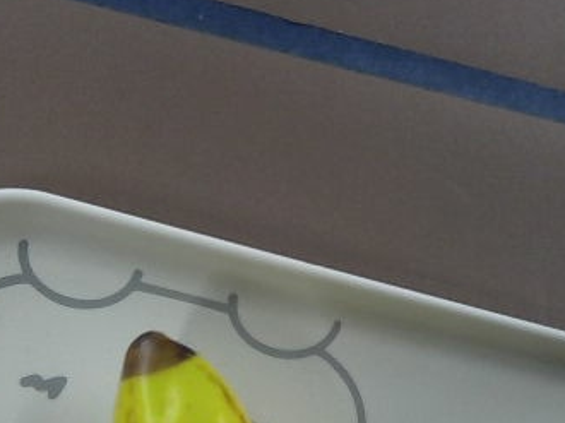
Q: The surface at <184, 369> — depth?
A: approx. 17.0 centimetres
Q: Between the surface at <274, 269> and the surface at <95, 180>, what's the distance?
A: approx. 5.2 centimetres
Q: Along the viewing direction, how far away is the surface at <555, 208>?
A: approx. 23.4 centimetres
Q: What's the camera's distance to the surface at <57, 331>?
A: approx. 19.5 centimetres
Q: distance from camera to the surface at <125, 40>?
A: approx. 21.2 centimetres
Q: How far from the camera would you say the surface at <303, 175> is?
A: approx. 21.8 centimetres
